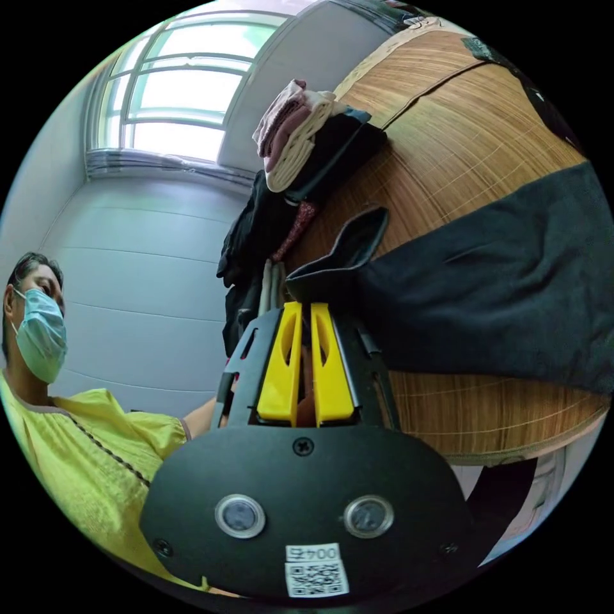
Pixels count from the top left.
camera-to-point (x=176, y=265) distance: 4.3 ft.
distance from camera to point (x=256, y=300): 2.3 ft.
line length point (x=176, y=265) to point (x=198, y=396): 3.7 ft.
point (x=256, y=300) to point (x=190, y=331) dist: 3.0 ft.
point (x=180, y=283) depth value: 4.2 ft.
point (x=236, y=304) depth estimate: 2.6 ft.
